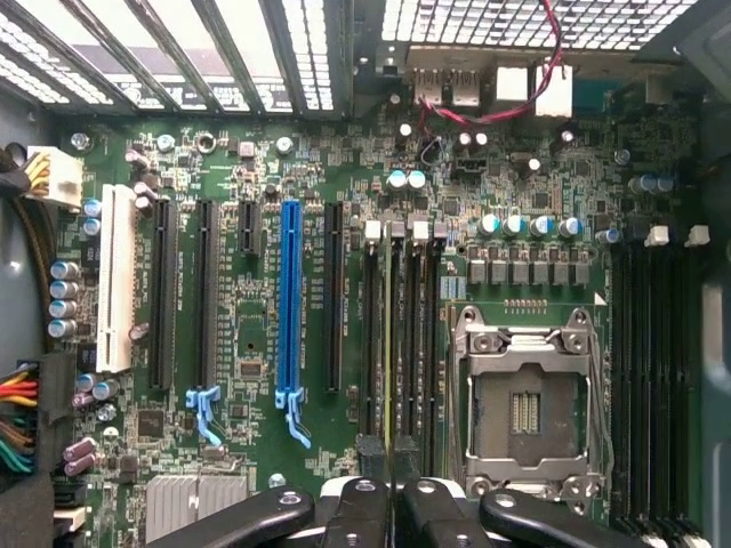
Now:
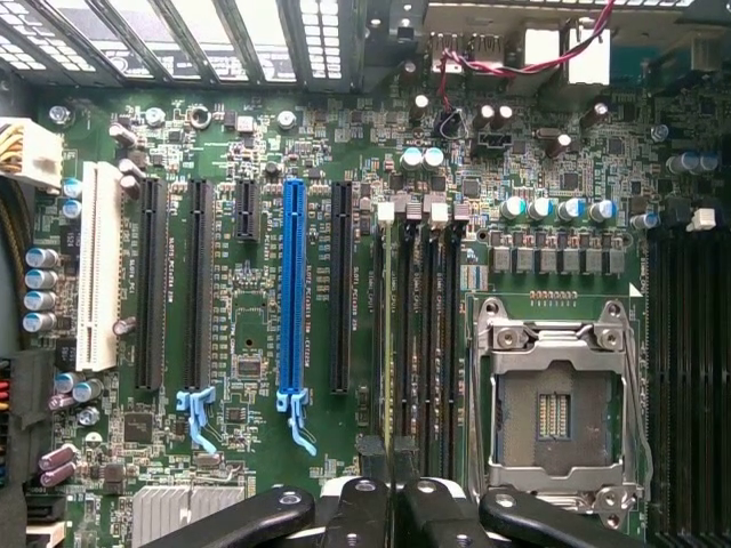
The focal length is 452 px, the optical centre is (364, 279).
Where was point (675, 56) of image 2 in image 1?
[634, 88]
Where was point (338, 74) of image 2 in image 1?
[330, 105]
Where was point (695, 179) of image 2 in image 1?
[654, 199]
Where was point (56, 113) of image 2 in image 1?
[77, 140]
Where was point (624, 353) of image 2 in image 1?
[589, 356]
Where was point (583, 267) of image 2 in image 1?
[551, 279]
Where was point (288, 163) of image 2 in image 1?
[285, 185]
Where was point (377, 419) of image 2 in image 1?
[365, 416]
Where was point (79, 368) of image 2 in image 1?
[99, 369]
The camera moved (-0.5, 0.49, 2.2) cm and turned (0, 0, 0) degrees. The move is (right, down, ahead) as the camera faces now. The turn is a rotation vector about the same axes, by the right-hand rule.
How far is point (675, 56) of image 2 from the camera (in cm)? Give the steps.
In image 1: (634, 88)
Lens distortion: small
With the camera's turn undone = (634, 88) rotated by (0, 0, 0) degrees = (634, 88)
Disparity in x = 634 - 675 = -41 px
Pixels from centre = 634 - 364 = 270 px
Depth = (focal length · move right - pixels from centre · move ahead) / disparity = (452 · (-0.5) - 270 · 2.2) / (-41) = (-226 - 594) / (-41) = -820 / (-41) = 20.0 cm
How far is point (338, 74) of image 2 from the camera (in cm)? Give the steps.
In image 1: (330, 105)
Lens distortion: small
With the camera's turn undone = (330, 105) rotated by (0, 0, 0) degrees = (330, 105)
Disparity in y = 105 - 74 = 31 px
Pixels from centre = 105 - 279 = -174 px
Depth = (focal length · move down - pixels from centre · move ahead) / disparity = (452 · 0.49 - (-174) · 2.2) / 31 = (221.48 - (-382.8)) / 31 = 604.28 / 31 = 19.5 cm
